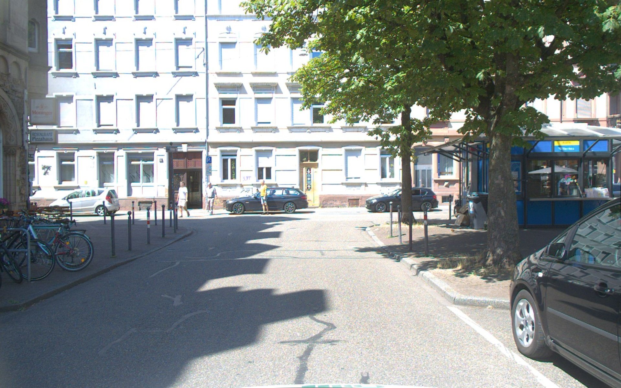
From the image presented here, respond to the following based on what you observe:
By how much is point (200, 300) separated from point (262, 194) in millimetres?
22573

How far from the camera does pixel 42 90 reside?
1740 centimetres

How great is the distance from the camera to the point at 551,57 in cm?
820

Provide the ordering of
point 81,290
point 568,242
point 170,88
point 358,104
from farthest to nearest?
point 170,88
point 358,104
point 81,290
point 568,242

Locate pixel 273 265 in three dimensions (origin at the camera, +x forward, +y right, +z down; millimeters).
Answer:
(10677, -857, 1462)

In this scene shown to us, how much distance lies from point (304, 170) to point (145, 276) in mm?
26016

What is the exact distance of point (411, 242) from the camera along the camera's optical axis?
45.6 ft

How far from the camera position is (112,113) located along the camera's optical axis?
3498cm

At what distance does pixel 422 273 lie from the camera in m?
9.39

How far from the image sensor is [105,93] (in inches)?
1367

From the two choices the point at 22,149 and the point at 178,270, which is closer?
the point at 178,270

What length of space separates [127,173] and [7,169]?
1997cm

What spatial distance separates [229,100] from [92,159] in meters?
9.84

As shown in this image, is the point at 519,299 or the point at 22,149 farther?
the point at 22,149

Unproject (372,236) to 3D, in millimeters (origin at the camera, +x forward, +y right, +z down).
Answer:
(16211, 1776, 1339)

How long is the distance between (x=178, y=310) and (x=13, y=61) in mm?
12102

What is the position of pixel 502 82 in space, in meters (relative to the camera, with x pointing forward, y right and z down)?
(9.19, 3.29, -1.81)

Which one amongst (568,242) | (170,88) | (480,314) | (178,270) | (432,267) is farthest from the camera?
(170,88)

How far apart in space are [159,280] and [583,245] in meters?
6.95

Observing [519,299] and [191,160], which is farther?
[191,160]

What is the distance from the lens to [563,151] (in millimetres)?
15955

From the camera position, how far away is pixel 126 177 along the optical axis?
3486cm

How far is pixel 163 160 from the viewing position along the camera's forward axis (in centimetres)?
3488
